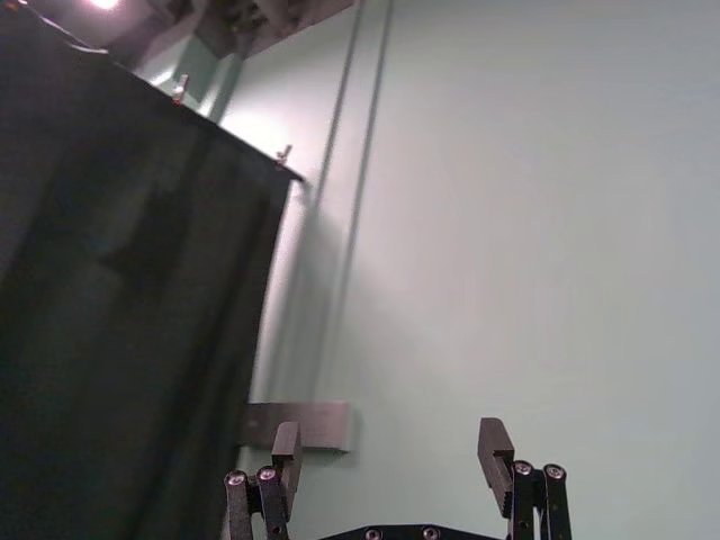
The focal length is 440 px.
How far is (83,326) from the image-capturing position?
809 mm

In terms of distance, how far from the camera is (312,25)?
1698 mm

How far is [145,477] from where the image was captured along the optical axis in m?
0.812

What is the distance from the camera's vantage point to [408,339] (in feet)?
2.828

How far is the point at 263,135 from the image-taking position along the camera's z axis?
1.541 metres

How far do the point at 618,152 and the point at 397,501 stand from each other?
731 mm

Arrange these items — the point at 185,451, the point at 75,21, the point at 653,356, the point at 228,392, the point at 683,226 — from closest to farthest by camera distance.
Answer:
the point at 653,356
the point at 683,226
the point at 185,451
the point at 228,392
the point at 75,21

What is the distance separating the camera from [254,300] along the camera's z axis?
3.477ft

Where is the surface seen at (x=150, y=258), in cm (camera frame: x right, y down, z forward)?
(-43.7, -2.7, 92.3)

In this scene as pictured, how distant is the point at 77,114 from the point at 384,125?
27.97 inches

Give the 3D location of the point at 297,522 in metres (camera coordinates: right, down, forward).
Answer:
(-0.113, 0.462, 0.808)

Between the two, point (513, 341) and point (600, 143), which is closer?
point (513, 341)

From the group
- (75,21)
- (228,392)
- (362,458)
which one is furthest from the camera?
(75,21)

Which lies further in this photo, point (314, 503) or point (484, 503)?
point (314, 503)

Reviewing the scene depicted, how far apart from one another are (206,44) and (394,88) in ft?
4.264

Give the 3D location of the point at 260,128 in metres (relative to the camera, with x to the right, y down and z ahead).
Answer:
(-0.350, -0.505, 1.568)

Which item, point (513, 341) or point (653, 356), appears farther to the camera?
point (513, 341)

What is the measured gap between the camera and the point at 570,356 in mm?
697

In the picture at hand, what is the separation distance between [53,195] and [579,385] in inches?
37.85

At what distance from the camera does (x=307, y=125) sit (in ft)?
4.595

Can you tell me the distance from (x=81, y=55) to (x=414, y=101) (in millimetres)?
766

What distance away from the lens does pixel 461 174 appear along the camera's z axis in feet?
3.198

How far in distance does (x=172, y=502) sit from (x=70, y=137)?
0.719m
